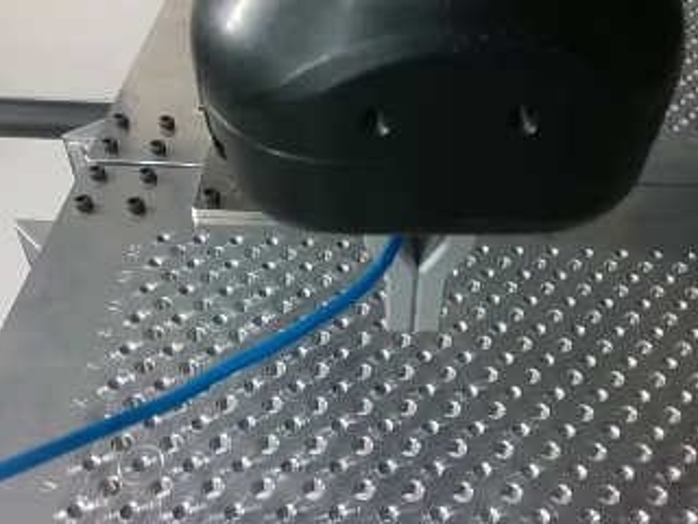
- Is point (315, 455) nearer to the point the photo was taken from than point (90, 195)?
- Yes.
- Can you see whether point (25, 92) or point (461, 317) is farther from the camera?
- That's point (25, 92).
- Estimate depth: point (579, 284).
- Estimated at 35.7 cm.
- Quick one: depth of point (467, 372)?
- It's about 31.0 cm away.
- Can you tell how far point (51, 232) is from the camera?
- Point (51, 232) sits about 37.0 cm away.
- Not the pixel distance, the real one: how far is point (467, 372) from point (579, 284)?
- The distance is about 9.2 cm.
